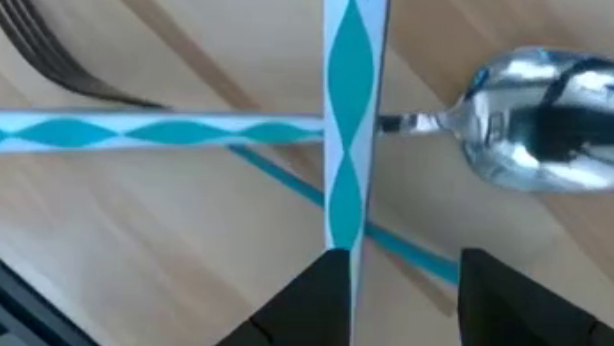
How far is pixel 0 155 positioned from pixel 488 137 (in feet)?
0.480

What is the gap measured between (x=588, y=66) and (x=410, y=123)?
1.80 inches

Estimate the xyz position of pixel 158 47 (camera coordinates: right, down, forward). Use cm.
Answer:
(-4.0, -3.5, 16.1)

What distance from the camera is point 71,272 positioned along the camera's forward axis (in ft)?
0.641

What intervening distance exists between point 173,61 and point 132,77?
0.014 m

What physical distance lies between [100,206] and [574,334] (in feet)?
0.495

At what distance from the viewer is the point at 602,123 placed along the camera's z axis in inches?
5.36

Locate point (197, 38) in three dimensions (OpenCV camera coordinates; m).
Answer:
(-0.029, -0.036, 0.158)

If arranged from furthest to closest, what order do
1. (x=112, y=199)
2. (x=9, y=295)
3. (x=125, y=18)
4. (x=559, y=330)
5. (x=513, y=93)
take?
(x=9, y=295) > (x=112, y=199) > (x=125, y=18) > (x=513, y=93) > (x=559, y=330)

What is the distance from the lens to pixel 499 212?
0.515ft

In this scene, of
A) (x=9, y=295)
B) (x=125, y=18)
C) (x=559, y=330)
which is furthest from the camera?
(x=9, y=295)

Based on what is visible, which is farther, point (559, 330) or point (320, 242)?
point (320, 242)

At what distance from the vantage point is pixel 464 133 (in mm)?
148

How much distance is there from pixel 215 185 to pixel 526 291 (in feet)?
0.356

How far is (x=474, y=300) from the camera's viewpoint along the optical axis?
9.0 centimetres

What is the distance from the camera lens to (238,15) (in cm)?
15.3

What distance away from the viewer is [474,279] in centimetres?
9.0

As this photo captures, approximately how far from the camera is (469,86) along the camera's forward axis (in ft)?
0.476

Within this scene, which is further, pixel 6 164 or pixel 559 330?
pixel 6 164

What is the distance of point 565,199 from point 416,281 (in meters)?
0.049

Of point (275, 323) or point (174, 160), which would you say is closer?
point (275, 323)

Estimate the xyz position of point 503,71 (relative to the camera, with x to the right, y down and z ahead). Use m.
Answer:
(0.049, -0.025, 0.139)

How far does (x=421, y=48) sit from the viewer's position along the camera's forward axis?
0.480ft
